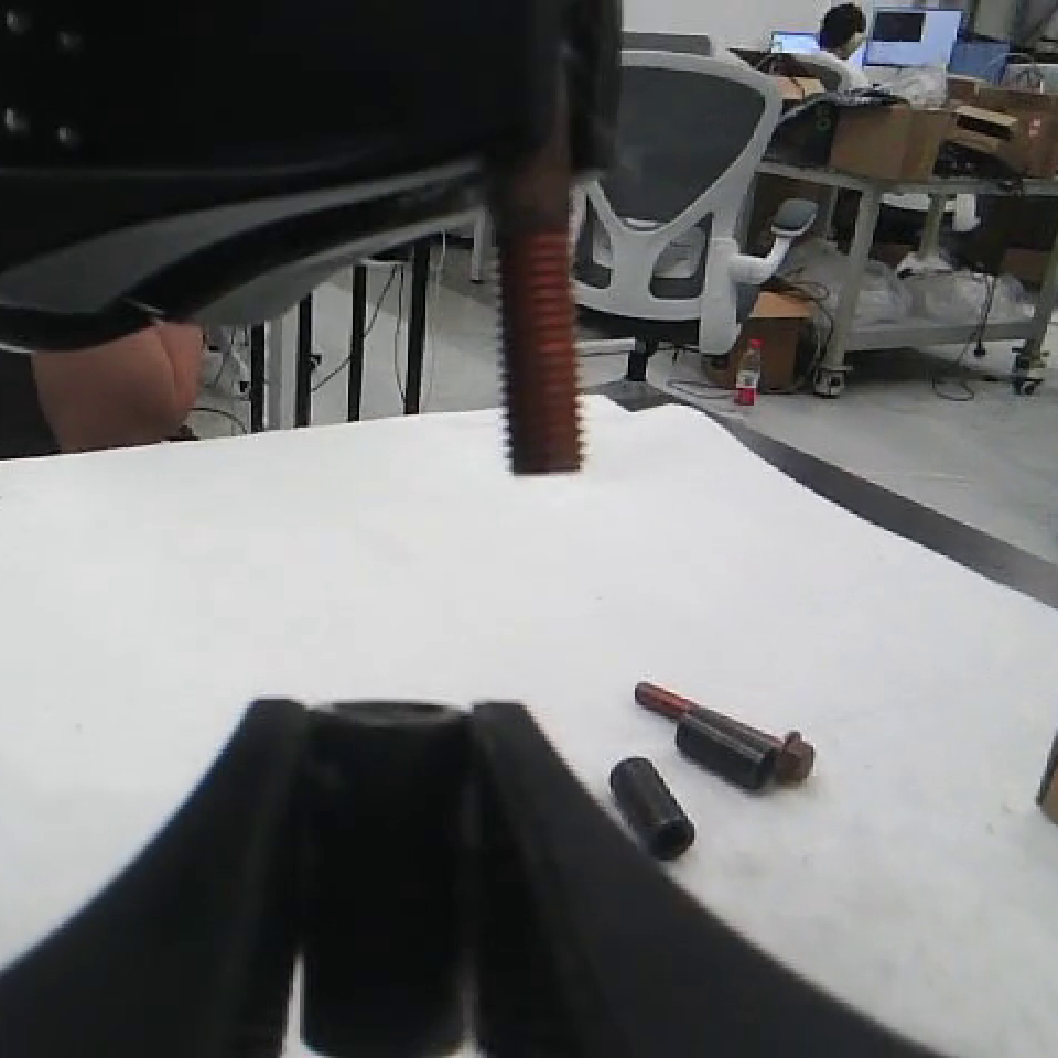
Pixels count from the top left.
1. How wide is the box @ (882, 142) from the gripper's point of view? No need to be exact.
I'd put it at 21 cm.
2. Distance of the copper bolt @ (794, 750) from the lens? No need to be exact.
Approximately 41 cm.
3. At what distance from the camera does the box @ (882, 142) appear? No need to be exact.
The camera is 330 cm from the box @ (882, 142).
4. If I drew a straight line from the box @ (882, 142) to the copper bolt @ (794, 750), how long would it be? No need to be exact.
That's roughly 337 cm.
